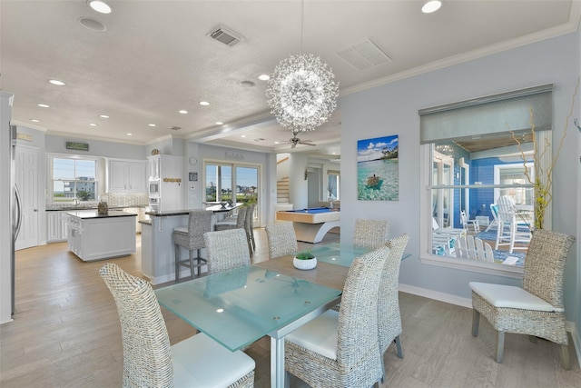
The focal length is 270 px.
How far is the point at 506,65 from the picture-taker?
115 inches

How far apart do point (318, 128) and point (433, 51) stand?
12.3 feet

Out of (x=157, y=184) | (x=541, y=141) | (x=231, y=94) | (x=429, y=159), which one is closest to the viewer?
(x=541, y=141)

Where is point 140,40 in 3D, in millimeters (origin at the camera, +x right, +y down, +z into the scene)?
(-1552, -1585, 2836)

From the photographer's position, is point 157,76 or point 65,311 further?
point 157,76

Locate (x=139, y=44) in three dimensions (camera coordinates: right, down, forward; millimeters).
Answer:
(-1610, -1586, 2924)

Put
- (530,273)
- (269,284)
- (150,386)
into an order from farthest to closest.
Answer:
1. (530,273)
2. (269,284)
3. (150,386)

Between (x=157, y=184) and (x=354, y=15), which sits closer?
(x=354, y=15)

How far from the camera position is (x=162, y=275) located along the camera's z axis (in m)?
4.05

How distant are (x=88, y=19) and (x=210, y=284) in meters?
2.60

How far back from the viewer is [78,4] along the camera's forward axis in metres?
2.28

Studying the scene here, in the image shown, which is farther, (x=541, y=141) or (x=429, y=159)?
(x=429, y=159)

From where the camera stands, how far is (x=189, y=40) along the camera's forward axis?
9.29 feet

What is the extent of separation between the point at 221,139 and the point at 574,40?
7.65 m

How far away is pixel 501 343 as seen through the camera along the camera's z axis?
7.04 ft

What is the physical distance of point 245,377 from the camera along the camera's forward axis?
4.51 feet

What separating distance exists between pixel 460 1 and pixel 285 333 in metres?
2.84

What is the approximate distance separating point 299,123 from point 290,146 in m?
7.07

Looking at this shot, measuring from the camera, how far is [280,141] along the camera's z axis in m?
8.76

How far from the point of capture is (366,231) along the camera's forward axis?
10.9ft

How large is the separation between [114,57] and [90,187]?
6376 millimetres

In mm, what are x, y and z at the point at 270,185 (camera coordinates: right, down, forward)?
(-761, -304, 10227)

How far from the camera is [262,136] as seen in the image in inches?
314
